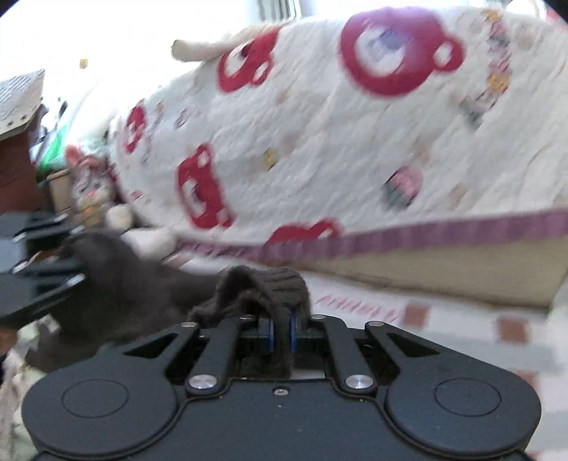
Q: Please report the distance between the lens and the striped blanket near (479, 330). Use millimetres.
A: about 324 millimetres
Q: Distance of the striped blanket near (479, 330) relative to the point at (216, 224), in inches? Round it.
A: about 26 inches
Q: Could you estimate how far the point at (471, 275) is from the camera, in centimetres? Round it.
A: about 39 centimetres
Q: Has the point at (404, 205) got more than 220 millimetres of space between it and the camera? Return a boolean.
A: true
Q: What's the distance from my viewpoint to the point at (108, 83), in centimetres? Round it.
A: about 102 centimetres
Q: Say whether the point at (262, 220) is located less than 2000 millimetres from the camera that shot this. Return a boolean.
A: true
